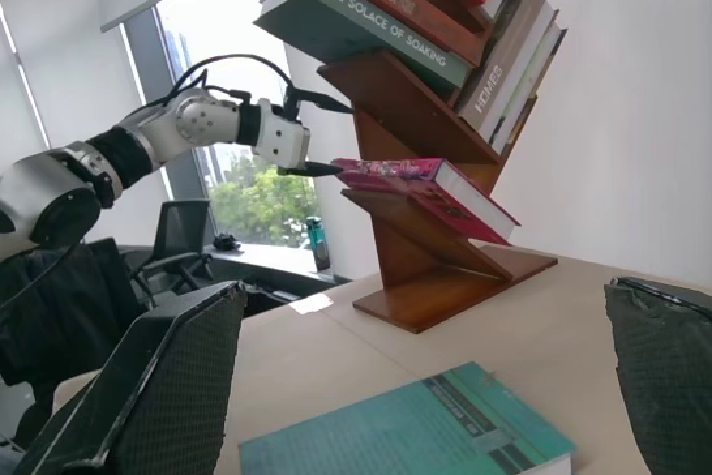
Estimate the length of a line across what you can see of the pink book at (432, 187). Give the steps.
Physical size ≈ 20.1 cm
Edge pixels: (366, 160), (518, 224)
Size in the image = √((518 - 366)² + (224 - 160)²) = 165 px
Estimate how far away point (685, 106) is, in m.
0.82
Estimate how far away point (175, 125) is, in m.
0.53
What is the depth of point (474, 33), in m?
0.65
